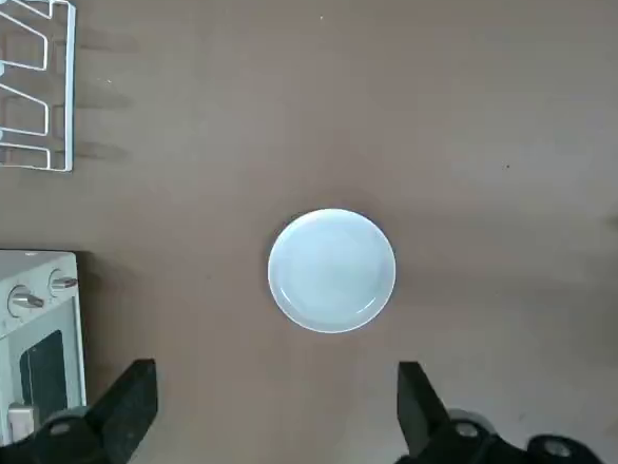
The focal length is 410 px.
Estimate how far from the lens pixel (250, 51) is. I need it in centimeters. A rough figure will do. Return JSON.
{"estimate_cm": 56}
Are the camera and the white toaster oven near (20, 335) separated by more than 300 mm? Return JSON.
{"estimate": true}
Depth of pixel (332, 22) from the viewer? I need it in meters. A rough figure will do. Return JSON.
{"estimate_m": 0.56}
